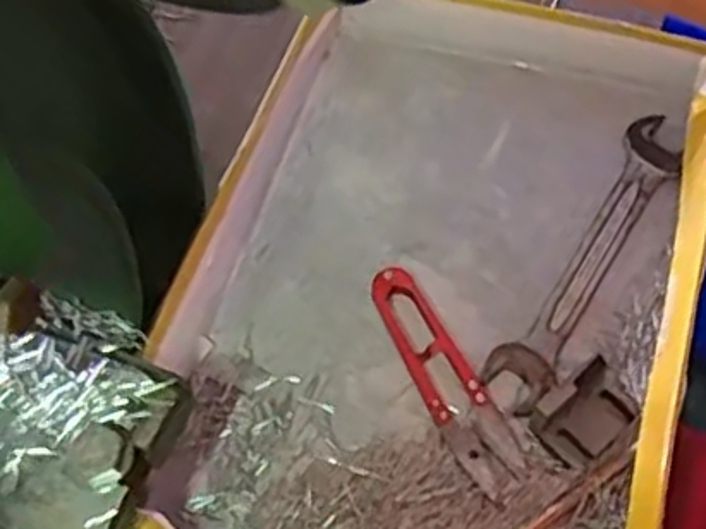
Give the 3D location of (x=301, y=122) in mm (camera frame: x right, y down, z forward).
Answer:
(-27, -74, 509)

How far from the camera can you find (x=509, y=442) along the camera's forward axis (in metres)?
0.413

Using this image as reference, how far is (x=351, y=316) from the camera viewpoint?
1.466 ft

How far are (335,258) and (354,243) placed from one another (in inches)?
0.48

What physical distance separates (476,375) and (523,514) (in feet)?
0.209

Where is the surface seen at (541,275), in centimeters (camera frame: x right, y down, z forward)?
(8.9, 0.5, 45.4)

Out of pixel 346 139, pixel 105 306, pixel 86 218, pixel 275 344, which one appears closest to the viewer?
pixel 86 218

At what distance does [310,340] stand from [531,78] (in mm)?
188

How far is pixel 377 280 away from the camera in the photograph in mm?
447

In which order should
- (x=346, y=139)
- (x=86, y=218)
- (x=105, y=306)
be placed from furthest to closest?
(x=346, y=139), (x=105, y=306), (x=86, y=218)

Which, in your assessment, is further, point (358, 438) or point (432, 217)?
point (432, 217)

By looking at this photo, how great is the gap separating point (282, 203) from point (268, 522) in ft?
0.518

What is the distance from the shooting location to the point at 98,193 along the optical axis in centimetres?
35.1

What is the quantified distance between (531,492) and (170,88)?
0.222m

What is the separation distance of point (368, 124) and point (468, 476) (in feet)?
0.630

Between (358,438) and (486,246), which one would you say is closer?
(358,438)

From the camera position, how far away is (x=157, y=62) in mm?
383

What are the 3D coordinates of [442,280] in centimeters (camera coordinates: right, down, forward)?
(4.2, 0.8, 45.6)

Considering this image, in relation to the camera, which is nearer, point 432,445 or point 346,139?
point 432,445

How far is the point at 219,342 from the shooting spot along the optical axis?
1.461ft

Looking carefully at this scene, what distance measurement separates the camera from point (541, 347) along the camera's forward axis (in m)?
0.437

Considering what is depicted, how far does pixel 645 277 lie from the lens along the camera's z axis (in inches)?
17.91

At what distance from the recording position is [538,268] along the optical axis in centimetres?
45.6
